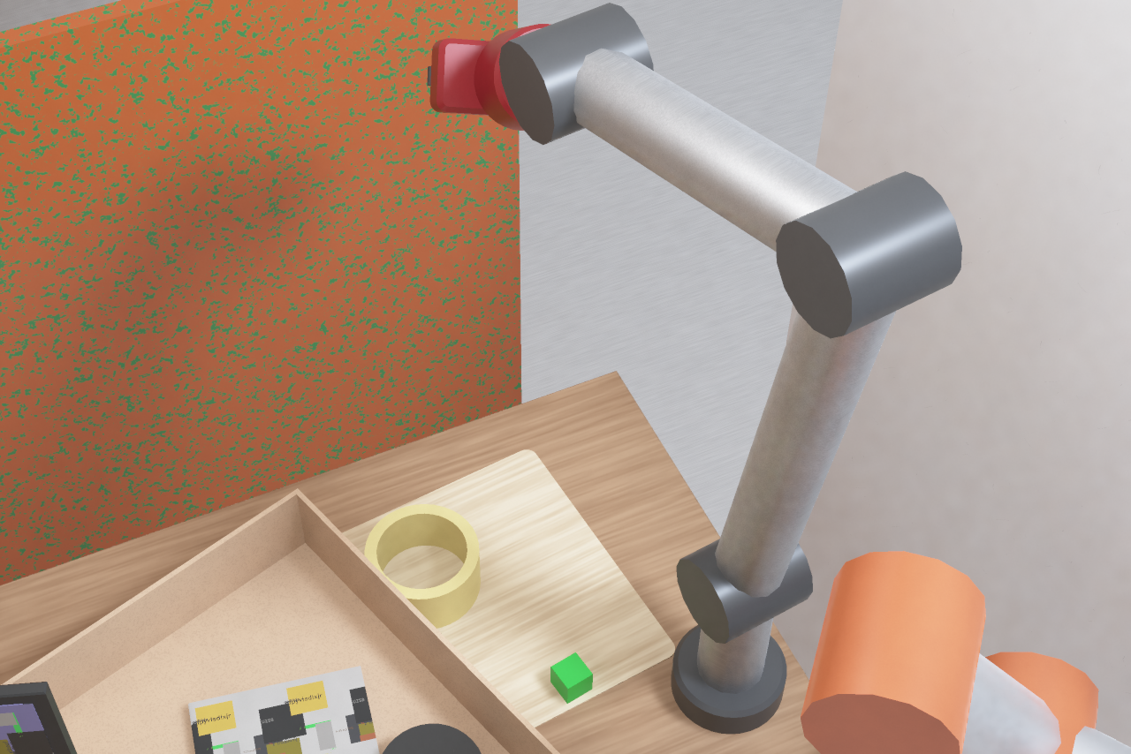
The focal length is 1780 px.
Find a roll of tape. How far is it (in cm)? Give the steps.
Position in the image: (436, 533)
Edge pixels: (390, 513), (475, 598)
Apparent size = sqrt((475 - 390)^2 + (598 - 513)^2) = 120 px
Actual size ≈ 10.3 cm
Depth = focal length * actual size / apparent size = 1780 * 10.3 / 120 = 152.8 cm
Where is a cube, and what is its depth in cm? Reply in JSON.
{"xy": [571, 677], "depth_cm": 144.0}
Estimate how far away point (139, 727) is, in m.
1.433
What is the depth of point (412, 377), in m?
1.969
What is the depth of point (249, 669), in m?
1.468
